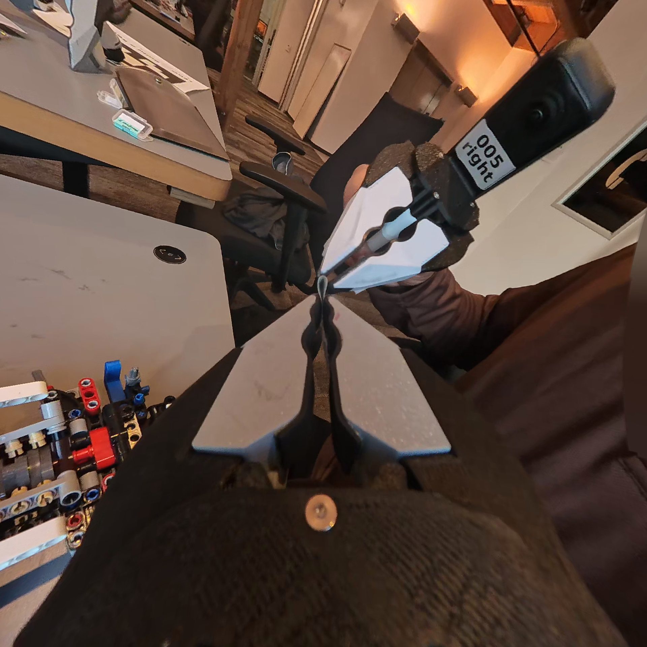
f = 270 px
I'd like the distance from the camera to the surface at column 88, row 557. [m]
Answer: Around 0.047m
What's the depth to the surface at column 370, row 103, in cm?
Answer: Around 473.8cm
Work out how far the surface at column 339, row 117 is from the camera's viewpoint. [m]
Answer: Around 4.790m
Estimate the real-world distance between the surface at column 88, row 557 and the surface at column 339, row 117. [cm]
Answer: Around 600.5cm
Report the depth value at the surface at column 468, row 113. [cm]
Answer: Around 488.5cm
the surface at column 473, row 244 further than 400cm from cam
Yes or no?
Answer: No
